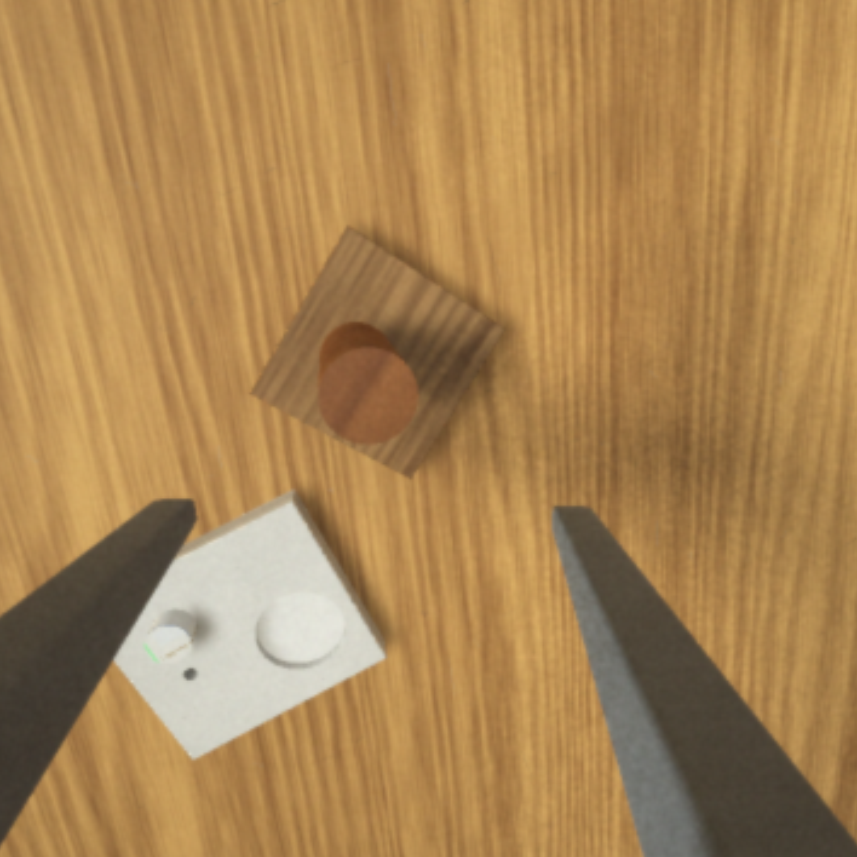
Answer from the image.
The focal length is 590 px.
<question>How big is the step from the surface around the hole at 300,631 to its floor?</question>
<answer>0.004 m</answer>
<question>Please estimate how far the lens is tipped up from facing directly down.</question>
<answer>19 deg</answer>
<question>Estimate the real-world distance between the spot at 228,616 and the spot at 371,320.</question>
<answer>0.115 m</answer>
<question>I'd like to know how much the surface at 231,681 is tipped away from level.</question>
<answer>0 deg</answer>
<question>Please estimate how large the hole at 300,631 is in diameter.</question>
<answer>0.032 m</answer>
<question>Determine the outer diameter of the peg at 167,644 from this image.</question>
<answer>0.014 m</answer>
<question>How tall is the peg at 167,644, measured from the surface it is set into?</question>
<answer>0.009 m</answer>
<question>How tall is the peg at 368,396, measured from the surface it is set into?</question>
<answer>0.056 m</answer>
